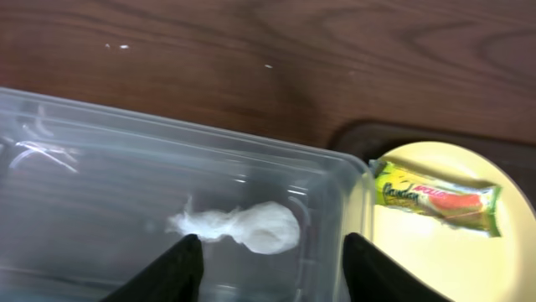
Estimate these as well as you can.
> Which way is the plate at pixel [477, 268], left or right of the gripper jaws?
right
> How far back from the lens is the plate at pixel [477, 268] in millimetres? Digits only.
256
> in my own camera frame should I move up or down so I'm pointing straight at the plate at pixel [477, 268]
down
